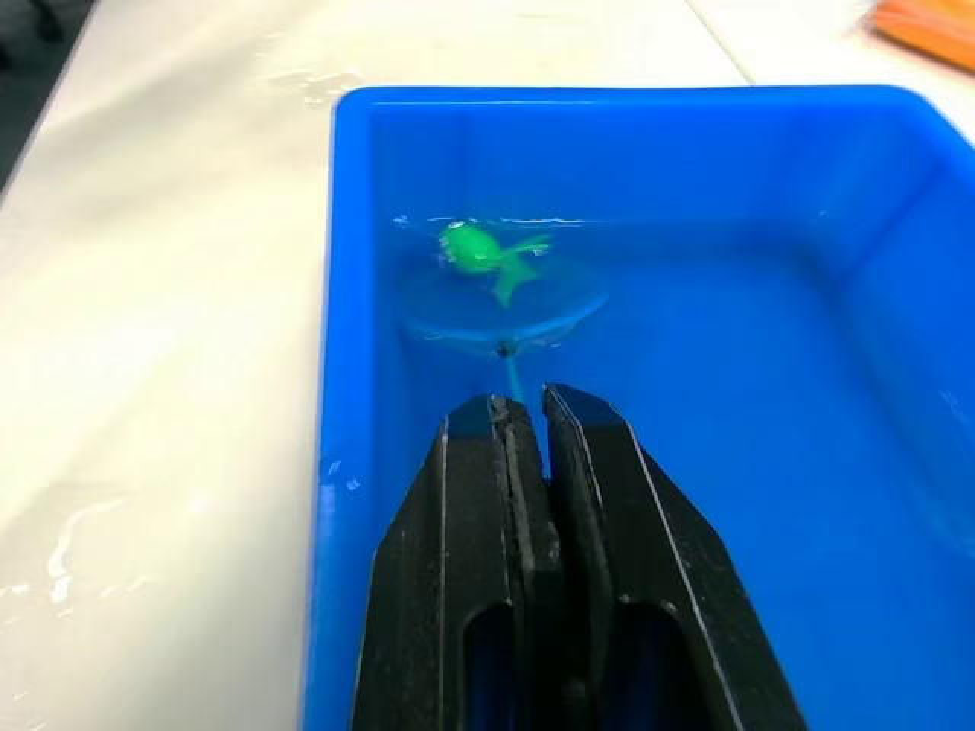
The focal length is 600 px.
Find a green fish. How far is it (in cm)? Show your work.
Pixel: (468, 247)
Edge pixels: (469, 224), (534, 278)
Apparent size = √((534 - 469)² + (278 - 224)²) = 85 px
Real size ≈ 3.0 cm
Depth = focal length × real size / apparent size = 600 × 3.0 / 85 = 21.2 cm
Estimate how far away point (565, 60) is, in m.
0.357
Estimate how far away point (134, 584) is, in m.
0.168
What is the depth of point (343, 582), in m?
0.101
